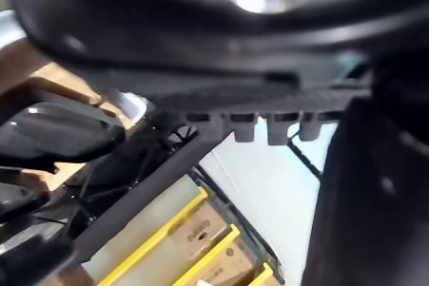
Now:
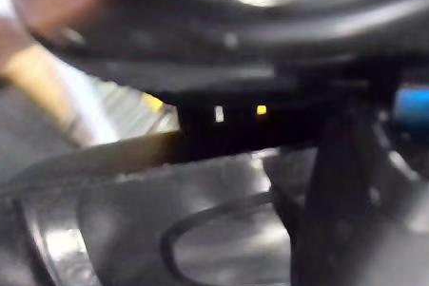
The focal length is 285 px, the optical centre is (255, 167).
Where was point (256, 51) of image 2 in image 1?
moved
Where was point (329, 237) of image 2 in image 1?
on the gripper
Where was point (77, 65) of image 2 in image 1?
on the gripper
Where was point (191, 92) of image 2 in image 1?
on the gripper
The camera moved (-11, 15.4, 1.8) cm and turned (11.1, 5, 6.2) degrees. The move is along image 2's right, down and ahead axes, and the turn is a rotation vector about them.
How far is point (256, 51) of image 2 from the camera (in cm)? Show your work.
Match in image 1: it moved, so can't triangulate
Depth: about 4.8 cm
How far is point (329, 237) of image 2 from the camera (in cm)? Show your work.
Match in image 1: it moves with the camera, so can't triangulate
Depth: about 5.5 cm
